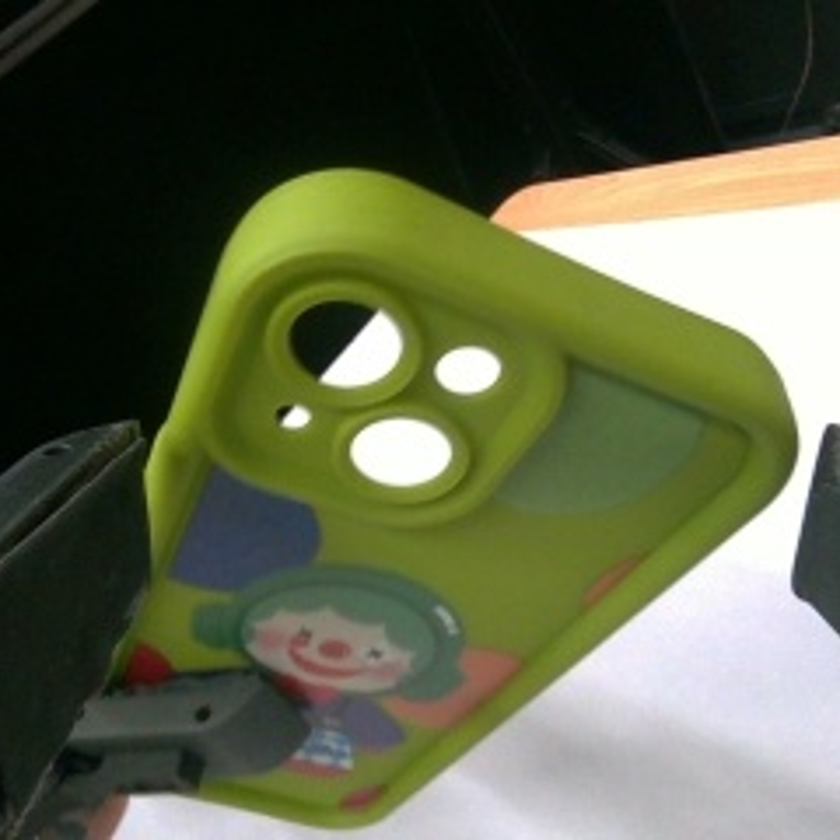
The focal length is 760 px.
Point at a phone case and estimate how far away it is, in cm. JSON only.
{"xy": [435, 502], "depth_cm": 10.5}
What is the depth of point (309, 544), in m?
0.12
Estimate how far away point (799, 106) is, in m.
1.46
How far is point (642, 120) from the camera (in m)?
1.52
